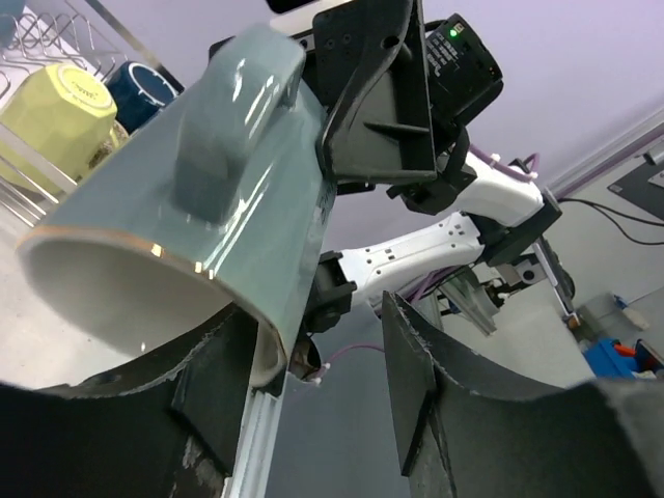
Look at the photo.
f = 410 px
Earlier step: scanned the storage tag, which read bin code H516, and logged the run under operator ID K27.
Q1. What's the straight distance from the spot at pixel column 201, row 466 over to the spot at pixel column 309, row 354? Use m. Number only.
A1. 0.545

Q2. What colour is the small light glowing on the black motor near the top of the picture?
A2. The small light is green.

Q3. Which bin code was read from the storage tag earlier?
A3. The bin code was H516.

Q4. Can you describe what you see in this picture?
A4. A grey-blue mug is held up close to the camera between black gripper parts, with a white and black robot arm behind it, a wire rack holding other cups at the upper left, and a blue container at the far right.

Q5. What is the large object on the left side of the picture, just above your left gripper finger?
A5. It is a mug, tipped on its side with its open rim facing the lower left.

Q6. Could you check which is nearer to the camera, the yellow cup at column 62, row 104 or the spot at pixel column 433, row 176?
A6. spot at pixel column 433, row 176

